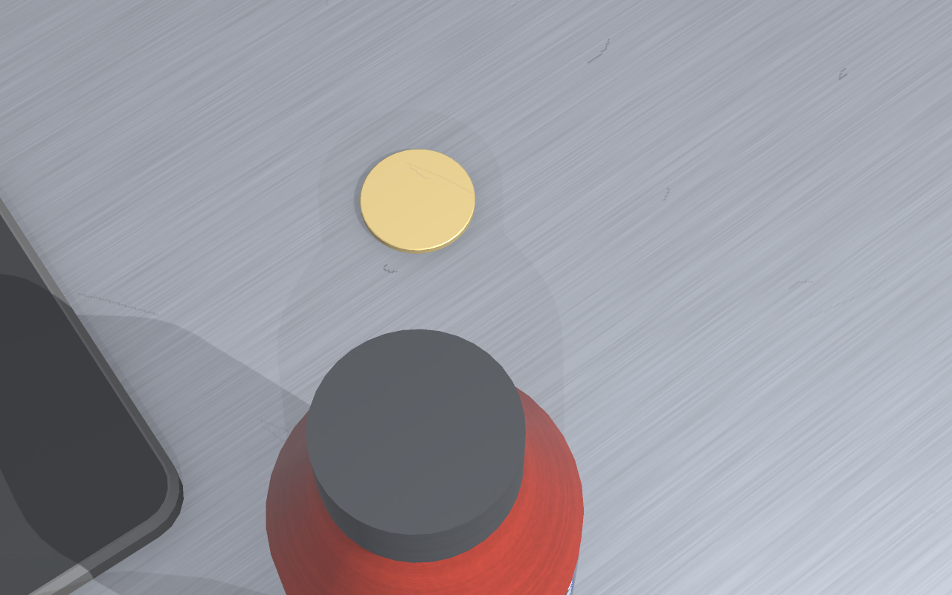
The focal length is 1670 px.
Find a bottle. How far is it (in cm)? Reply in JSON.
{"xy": [424, 480], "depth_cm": 22.6}
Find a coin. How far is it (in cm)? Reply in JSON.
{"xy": [417, 201], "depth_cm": 36.6}
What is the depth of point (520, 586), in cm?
24.6
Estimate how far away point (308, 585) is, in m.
0.249
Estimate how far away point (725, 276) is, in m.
0.360
